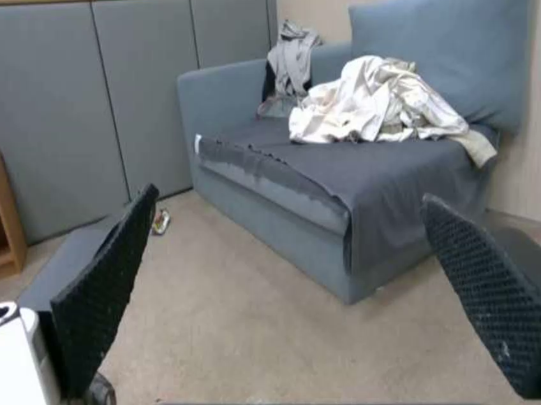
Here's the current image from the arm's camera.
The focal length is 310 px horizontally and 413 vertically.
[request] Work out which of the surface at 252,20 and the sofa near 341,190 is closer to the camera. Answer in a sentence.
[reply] The sofa near 341,190 sits closer.
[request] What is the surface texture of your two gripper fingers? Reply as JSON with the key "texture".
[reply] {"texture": "bumpy, with a fine grid-like pattern"}
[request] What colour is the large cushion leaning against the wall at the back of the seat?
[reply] The large cushion is greyish blue.
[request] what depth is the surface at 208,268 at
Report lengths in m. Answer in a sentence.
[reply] I'd say 1.15 meters.
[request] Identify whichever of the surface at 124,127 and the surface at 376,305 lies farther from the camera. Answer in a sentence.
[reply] That's the surface at 124,127.
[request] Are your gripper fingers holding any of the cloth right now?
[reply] No, your gripper fingers are open with no cloth between them.
